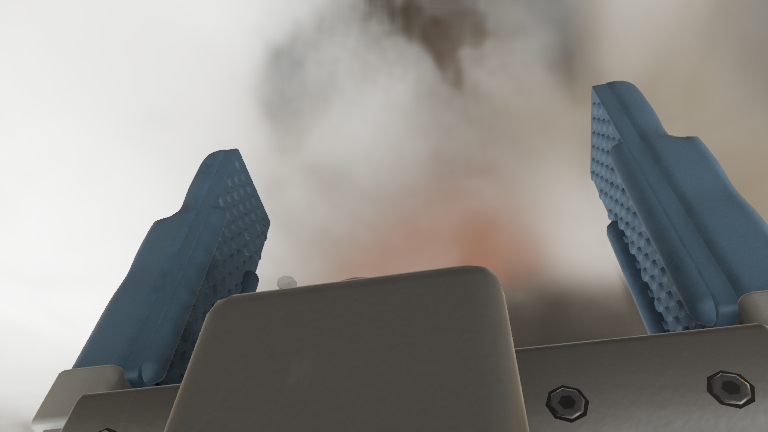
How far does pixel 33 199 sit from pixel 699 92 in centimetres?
22.6

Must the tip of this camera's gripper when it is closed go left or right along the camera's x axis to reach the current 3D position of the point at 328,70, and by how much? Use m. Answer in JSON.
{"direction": "left", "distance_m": 0.025}

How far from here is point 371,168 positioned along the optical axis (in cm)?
18.9

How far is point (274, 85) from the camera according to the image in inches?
6.71

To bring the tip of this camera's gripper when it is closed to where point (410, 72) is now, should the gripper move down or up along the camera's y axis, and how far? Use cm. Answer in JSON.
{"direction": "up", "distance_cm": 2.7}

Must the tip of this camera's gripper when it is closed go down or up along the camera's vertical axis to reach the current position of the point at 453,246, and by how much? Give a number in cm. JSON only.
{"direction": "down", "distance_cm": 2.7}

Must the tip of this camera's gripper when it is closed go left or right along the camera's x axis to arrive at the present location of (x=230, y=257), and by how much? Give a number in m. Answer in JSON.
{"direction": "left", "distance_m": 0.047}

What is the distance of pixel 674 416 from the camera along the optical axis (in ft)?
0.20

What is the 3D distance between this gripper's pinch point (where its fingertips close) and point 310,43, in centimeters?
4.6

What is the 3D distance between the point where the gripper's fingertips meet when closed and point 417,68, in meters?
0.03

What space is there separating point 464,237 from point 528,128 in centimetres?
4.9

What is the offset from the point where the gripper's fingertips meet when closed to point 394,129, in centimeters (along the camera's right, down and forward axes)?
(-0.5, -1.2, 2.1)

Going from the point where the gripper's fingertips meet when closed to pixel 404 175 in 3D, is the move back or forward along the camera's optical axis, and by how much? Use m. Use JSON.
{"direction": "forward", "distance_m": 0.033}

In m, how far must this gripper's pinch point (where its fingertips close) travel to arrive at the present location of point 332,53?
0.04

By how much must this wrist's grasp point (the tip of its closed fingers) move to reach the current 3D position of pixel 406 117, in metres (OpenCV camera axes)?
(-0.002, -0.015, 0.019)

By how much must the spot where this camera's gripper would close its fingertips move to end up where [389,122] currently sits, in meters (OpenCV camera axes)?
(-0.007, -0.014, 0.020)

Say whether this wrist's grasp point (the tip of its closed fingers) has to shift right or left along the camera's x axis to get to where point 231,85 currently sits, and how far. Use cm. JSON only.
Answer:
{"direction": "left", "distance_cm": 5.5}

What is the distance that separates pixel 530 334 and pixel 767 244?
0.520ft

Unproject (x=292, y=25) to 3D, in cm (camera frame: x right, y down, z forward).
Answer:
(-2.6, -5.4, 15.8)

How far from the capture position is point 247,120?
179 millimetres
